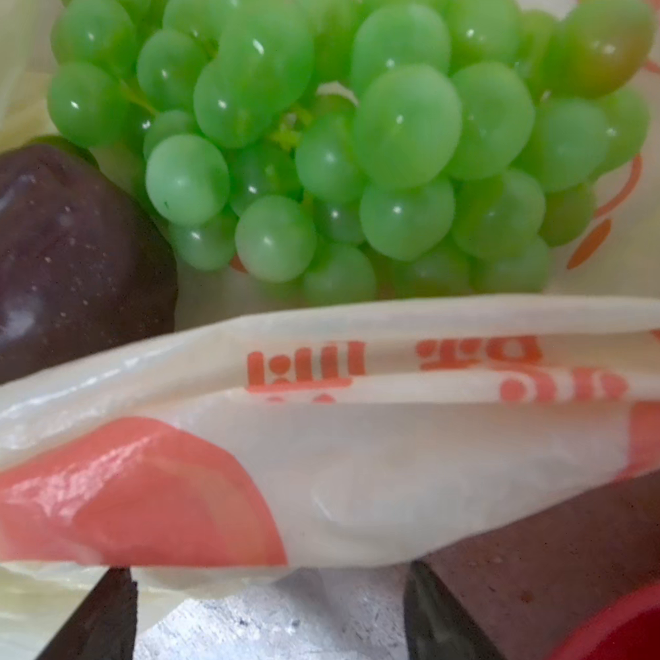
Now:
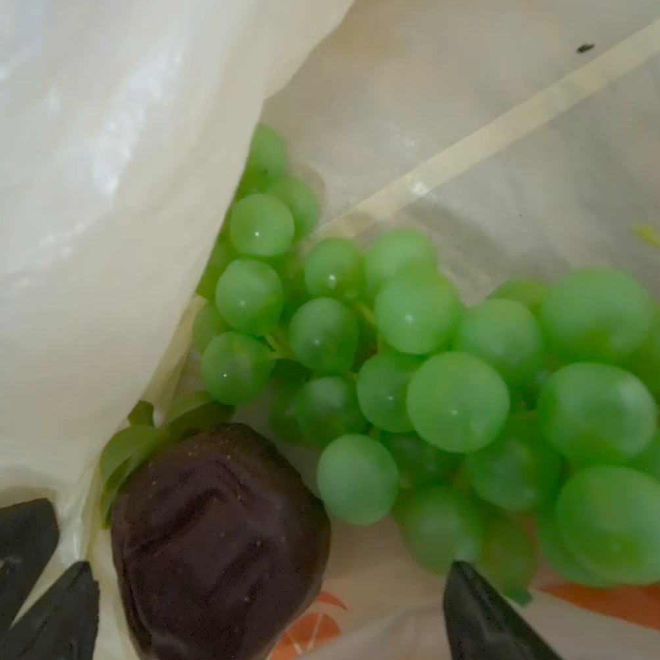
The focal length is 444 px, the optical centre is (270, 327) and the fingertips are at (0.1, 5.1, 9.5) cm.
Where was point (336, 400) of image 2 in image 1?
[179, 123]
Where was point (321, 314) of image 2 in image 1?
[166, 40]
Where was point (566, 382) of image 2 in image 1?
[365, 25]
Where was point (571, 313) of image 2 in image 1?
out of view
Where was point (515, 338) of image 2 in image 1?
[329, 4]
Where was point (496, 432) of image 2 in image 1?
[302, 78]
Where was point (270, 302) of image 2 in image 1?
[119, 39]
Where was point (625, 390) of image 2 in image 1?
[414, 10]
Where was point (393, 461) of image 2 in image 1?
[227, 170]
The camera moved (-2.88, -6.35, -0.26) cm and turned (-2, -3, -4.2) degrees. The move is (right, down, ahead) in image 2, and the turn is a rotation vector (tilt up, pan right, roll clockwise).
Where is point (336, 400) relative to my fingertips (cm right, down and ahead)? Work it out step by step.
In image 1: (179, 123)
Lens distortion: small
Corrected for the turn = (179, 123) rotated by (2, 3, 4.2) degrees = (217, 100)
Shift in y = 100 - 400 = -300 px
Pixels from centre = 100 - 327 = -227 px
Depth = (focal length · move down - pixels from centre · move ahead) / shift = (444 · (-6.35) - (-227) · (-0.26)) / (-300) = (-2819.4 - 59.02) / (-300) = -2878.42 / (-300) = 9.6 cm
Right of the camera = (x - centre x) · depth / focal length = (336 - 270) · 9.6 / 444 = 1.4 cm
Down from the camera = (y - centre y) · depth / focal length = (400 - 327) · 9.6 / 444 = 1.6 cm
From the fingertips = (right, down, depth) - fingertips = (1.4, 1.6, 9.6) - (0.1, 5.1, 9.5) = (1.3, -3.5, 0.1) cm
If I closed now, would that point be between the fingertips? no
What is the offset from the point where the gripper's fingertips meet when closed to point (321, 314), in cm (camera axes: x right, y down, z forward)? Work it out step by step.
In image 1: (166, 40)
Lens distortion: small
Corrected for the turn = (166, 40) rotated by (2, 3, 4.2) degrees = (210, 14)
Shift in y = 14 - 314 = -300 px
Pixels from centre = 14 - 327 = -313 px
Depth = (focal length · move down - pixels from centre · move ahead) / shift = (444 · (-6.35) - (-313) · (-0.26)) / (-300) = (-2819.4 - 81.38) / (-300) = -2900.78 / (-300) = 9.7 cm
Right of the camera = (x - centre x) · depth / focal length = (321 - 270) · 9.7 / 444 = 1.1 cm
Down from the camera = (y - centre y) · depth / focal length = (314 - 327) · 9.7 / 444 = -0.3 cm
From the fingertips = (right, down, depth) - fingertips = (1.1, -0.3, 9.7) - (0.1, 5.1, 9.5) = (1.0, -5.4, 0.2) cm
If I closed now, would that point be between the fingertips? no
